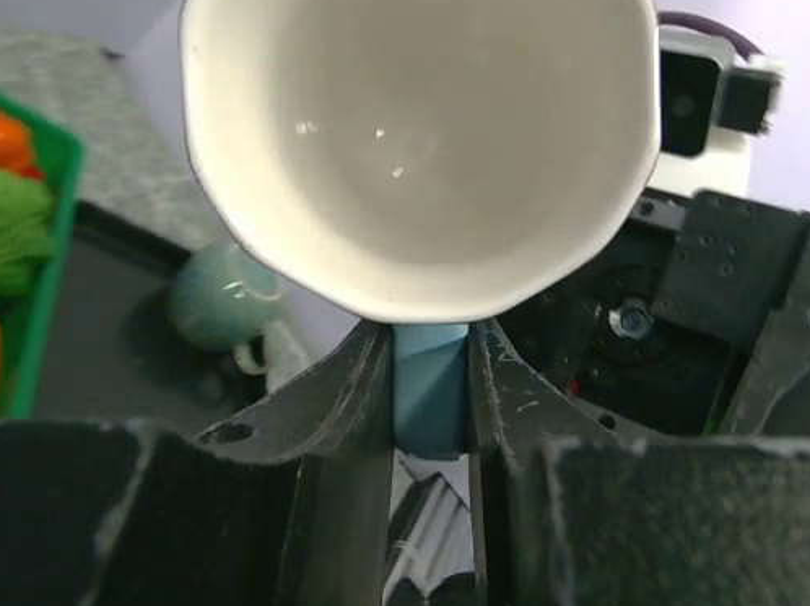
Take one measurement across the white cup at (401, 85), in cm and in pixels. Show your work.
Physical size ≈ 7.8 cm
Opposite edges: (184, 85), (657, 85)
Size in pixels = 657 − 184 = 473 px
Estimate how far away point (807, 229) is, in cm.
20.0
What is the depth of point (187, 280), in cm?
62.4
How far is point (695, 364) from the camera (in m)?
0.220
